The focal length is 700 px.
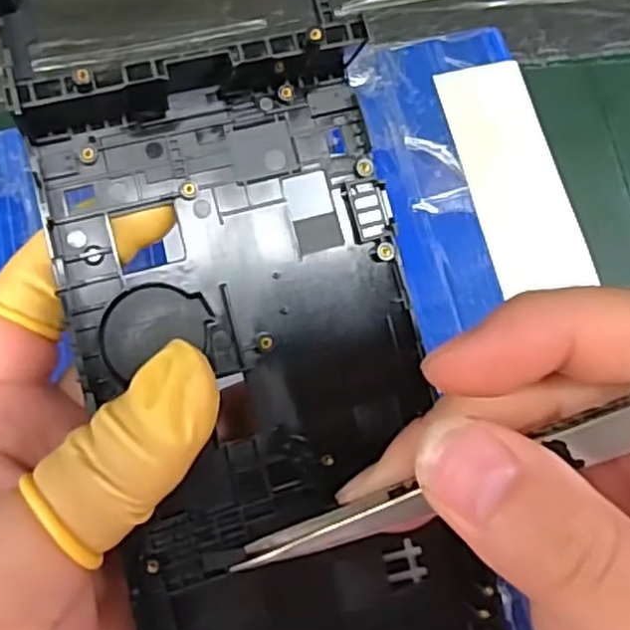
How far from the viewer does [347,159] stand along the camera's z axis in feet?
0.524

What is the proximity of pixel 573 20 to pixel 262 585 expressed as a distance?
21.6 cm

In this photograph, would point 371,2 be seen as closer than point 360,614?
No

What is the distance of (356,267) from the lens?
0.160 metres

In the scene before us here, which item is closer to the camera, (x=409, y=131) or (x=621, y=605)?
(x=621, y=605)

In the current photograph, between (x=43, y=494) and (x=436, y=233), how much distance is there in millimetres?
147

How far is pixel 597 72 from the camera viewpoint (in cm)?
24.8

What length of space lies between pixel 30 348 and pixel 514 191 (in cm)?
15.9

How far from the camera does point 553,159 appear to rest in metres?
0.236

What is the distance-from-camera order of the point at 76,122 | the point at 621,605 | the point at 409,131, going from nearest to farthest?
the point at 621,605
the point at 76,122
the point at 409,131

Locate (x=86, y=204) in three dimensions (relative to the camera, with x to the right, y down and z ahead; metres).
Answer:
(-0.050, -0.024, 0.146)

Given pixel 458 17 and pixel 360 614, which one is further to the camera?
pixel 458 17

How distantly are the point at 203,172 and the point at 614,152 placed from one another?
0.159 meters

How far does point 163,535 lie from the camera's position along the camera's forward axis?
0.483ft

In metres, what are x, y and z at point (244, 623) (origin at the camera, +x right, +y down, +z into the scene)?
(-0.015, 0.062, 0.153)

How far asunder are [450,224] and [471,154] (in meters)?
0.025

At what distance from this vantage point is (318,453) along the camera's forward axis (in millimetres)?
156

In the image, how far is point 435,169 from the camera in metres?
0.227

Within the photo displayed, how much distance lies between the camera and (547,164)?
234mm

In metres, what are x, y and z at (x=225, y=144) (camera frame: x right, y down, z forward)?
(-0.020, -0.038, 0.152)

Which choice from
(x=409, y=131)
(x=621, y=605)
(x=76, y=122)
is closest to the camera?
(x=621, y=605)

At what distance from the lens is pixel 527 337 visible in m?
0.121

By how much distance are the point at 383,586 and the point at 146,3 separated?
199 mm
